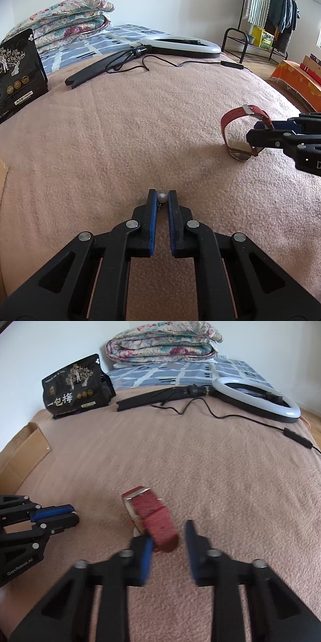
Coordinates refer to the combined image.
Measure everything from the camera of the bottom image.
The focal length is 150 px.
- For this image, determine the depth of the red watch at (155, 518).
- About 0.099 meters
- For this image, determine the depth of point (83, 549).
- About 0.136 meters
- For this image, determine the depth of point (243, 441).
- About 0.200 meters
